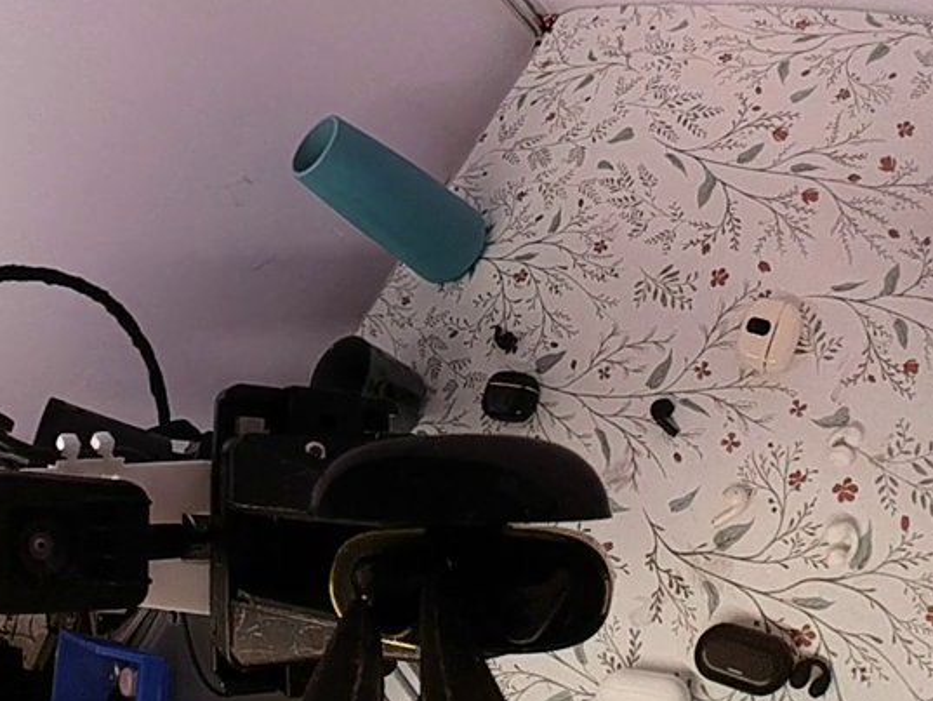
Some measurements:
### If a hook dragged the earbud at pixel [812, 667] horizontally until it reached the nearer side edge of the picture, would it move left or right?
right

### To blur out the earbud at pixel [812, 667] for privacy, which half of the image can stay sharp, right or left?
left

